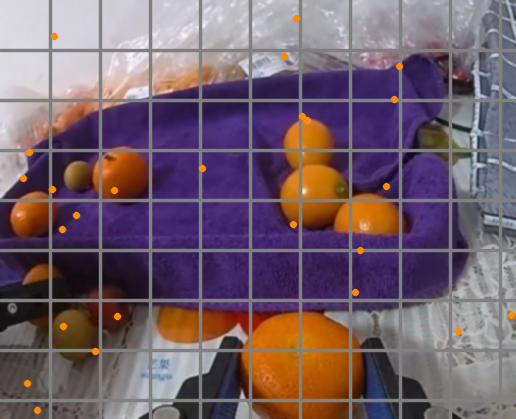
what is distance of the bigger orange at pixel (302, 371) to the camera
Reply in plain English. 9.3 cm from the camera.
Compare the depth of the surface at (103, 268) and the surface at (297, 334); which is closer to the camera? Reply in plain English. The surface at (297, 334), I think.
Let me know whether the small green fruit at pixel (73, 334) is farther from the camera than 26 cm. no
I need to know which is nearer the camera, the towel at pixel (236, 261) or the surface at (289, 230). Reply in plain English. The towel at pixel (236, 261) is nearer the lens.
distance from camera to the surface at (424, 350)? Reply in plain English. Somewhere near 12.4 cm.
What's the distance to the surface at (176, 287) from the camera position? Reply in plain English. Around 16.5 cm.
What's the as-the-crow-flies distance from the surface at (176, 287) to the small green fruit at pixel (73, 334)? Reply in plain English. 5.9 cm
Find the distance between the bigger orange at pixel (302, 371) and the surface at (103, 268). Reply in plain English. They're about 12.4 cm apart.
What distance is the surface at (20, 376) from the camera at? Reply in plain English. Estimated at 15.9 cm.
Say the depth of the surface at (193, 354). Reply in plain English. Around 15.1 cm.
